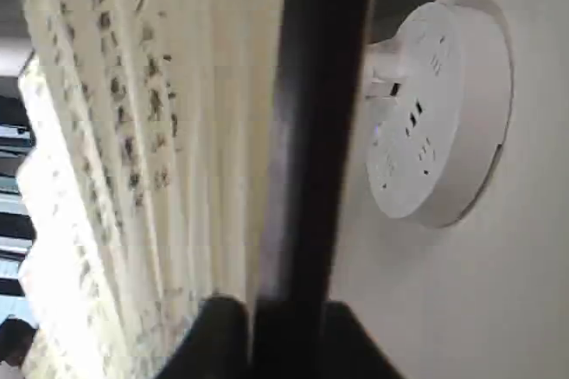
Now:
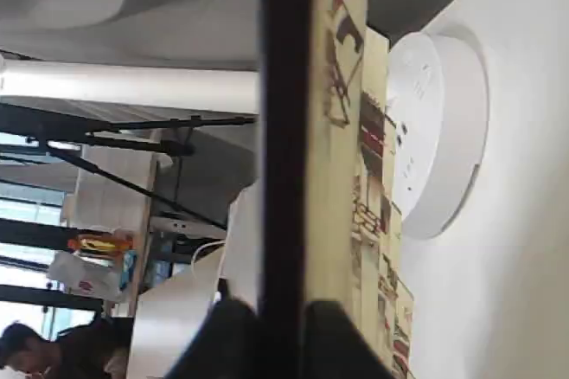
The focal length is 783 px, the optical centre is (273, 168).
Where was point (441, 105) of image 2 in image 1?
[461, 82]
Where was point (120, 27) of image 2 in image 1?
hidden
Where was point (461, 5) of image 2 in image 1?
out of view
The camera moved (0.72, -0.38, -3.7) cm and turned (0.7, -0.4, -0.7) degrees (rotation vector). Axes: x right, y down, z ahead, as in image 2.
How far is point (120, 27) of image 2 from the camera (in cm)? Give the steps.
Match in image 1: hidden, so can't triangulate
Estimated depth: about 234.9 cm
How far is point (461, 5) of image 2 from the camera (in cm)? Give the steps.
Match in image 1: out of view, so can't triangulate
Estimated depth: about 55.4 cm
